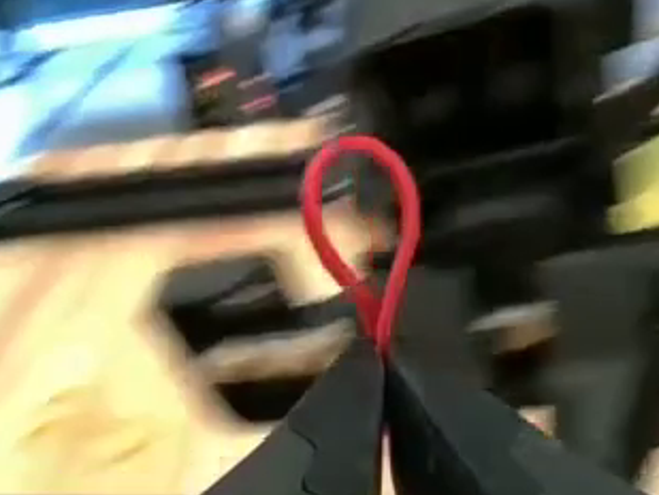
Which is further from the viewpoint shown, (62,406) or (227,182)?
(227,182)

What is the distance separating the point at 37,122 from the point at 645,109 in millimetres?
3442

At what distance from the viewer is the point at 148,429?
36.5 centimetres

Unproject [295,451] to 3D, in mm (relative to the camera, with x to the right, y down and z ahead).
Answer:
(-3, 20, 69)

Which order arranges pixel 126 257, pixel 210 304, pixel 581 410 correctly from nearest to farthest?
pixel 581 410 → pixel 210 304 → pixel 126 257

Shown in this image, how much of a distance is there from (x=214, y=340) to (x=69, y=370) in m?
0.269

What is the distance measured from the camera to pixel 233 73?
220.7 centimetres

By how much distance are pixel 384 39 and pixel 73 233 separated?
485 mm

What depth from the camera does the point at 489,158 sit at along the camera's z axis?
16.4 centimetres

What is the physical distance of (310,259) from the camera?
0.484 meters

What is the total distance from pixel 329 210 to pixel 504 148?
37.0cm

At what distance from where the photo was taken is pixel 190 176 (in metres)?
0.607

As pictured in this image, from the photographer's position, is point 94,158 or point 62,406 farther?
point 94,158

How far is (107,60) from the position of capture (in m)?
3.956

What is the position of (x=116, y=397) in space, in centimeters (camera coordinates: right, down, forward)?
(-12.1, 8.5, 39.0)

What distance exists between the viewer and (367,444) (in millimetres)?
70

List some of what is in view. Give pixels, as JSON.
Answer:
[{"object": "red band", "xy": [374, 316]}]

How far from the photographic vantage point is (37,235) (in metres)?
0.579
